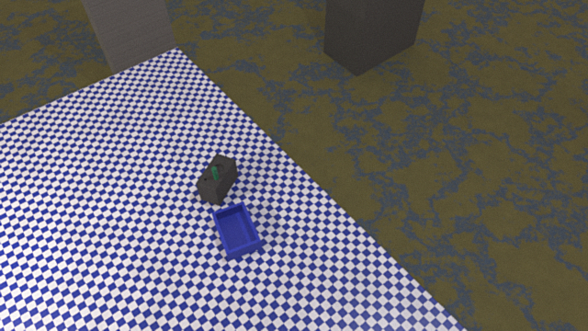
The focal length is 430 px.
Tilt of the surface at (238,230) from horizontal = 0 degrees
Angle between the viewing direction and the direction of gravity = 38 degrees
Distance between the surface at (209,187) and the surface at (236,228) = 9 centimeters
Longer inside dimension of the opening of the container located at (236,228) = 8 centimeters
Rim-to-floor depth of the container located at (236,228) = 2 centimeters
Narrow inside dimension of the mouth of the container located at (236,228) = 5 centimeters
